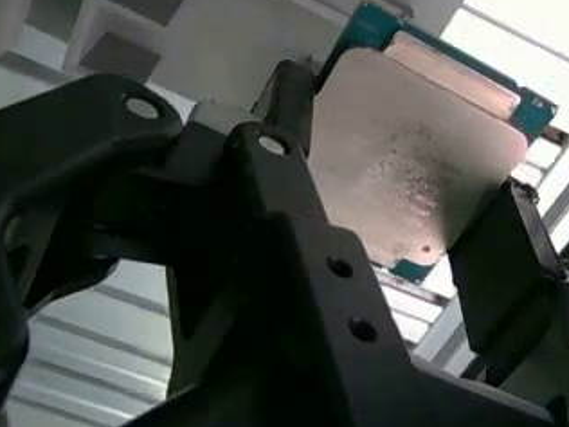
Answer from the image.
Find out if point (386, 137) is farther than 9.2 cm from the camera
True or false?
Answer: True.
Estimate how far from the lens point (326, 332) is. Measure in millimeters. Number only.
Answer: 74
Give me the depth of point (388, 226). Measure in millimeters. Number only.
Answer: 150
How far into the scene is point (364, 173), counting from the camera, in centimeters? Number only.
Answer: 14.3
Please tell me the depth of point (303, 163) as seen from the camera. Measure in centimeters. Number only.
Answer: 10.8
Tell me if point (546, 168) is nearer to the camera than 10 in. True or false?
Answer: False.
